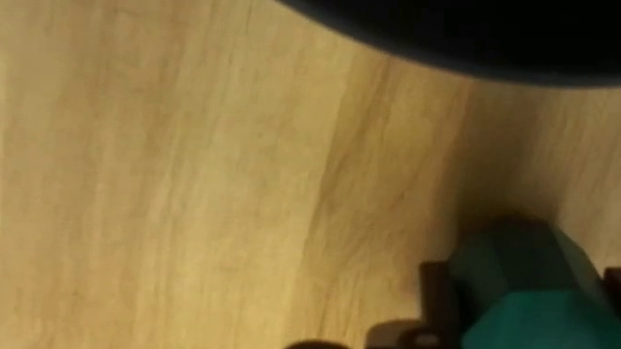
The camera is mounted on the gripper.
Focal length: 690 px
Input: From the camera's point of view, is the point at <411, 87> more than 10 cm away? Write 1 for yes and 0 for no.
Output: 1
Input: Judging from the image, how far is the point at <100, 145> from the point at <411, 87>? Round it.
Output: 8 cm
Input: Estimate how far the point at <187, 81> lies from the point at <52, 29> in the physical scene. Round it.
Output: Approximately 3 cm.
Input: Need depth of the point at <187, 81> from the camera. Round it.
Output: Somewhere near 17 cm.
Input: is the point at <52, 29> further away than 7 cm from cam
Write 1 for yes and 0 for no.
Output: 1
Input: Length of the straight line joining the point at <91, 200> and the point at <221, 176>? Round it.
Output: Looks like 3 cm.
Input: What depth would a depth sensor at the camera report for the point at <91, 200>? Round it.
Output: 18 cm or so.
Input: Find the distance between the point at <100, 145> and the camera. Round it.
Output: I'd say 18 cm.
